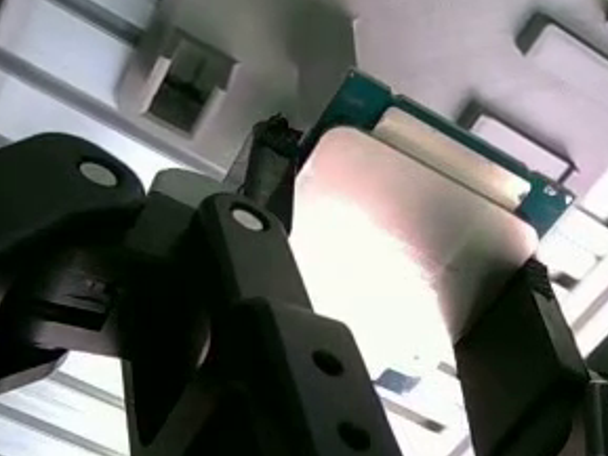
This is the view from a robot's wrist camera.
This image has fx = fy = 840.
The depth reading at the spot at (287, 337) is 8.7 cm.
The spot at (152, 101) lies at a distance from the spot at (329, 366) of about 28.4 cm.
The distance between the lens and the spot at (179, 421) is 9.7 cm.
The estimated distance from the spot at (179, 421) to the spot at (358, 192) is 6.2 cm.
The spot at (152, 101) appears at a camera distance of 35.6 cm.
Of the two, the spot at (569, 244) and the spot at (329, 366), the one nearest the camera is the spot at (329, 366).
